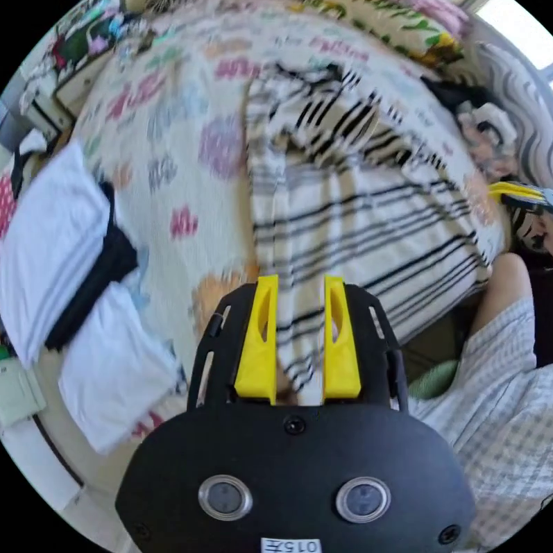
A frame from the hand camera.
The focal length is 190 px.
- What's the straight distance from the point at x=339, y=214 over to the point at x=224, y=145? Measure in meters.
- Approx. 0.261 meters.
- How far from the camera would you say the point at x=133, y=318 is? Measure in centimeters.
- Approx. 27.9 centimeters.
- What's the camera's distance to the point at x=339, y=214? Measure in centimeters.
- Approx. 32.5 centimeters.
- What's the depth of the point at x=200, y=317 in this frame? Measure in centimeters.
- Approx. 30.8 centimeters.
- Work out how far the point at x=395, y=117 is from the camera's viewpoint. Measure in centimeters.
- Approx. 34.9 centimeters.
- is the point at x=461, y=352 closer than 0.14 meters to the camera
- No.
